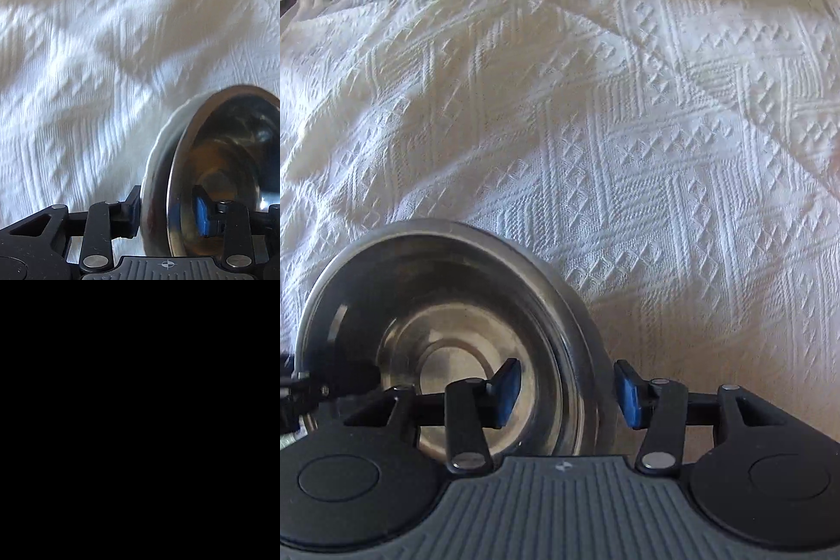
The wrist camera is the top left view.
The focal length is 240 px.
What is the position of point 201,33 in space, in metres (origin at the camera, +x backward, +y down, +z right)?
(-0.220, -0.105, 0.059)

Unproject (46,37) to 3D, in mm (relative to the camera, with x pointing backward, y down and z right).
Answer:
(-157, -72, -70)

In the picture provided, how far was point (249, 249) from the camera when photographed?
0.205 ft

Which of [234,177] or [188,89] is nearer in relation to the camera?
[234,177]

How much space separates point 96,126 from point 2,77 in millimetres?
76

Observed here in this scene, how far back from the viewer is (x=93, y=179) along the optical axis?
0.163 m

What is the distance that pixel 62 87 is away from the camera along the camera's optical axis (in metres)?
0.158

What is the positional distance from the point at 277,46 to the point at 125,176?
0.280 m

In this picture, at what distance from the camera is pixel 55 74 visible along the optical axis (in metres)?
0.157

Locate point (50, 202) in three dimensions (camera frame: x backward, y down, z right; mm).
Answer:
(-148, 40, -59)

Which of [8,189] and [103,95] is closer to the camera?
[8,189]

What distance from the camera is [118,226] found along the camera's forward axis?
10.0 centimetres

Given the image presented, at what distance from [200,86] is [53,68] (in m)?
0.135

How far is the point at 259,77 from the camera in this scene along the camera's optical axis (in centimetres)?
27.1

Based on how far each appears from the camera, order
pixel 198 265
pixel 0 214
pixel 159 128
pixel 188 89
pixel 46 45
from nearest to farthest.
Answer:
pixel 198 265 < pixel 0 214 < pixel 46 45 < pixel 159 128 < pixel 188 89

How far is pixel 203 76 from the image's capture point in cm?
22.7

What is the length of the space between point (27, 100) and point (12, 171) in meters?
0.047

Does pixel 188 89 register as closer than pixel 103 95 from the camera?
No

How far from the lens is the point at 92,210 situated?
0.312ft

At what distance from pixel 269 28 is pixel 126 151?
261 millimetres

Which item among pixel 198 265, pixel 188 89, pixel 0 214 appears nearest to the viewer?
pixel 198 265

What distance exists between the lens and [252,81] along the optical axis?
26.4 centimetres

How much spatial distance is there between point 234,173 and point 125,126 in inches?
3.46
